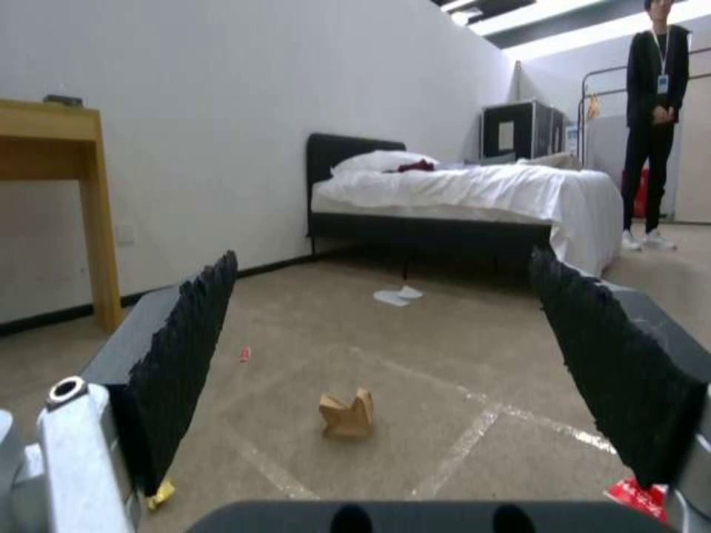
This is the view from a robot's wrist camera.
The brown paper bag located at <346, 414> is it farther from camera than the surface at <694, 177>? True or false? false
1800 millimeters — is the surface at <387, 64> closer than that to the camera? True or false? false
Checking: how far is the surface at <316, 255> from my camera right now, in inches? 125
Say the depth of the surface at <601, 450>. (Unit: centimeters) 89
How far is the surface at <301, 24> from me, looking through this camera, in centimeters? 294
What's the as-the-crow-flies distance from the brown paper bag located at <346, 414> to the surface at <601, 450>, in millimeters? 642
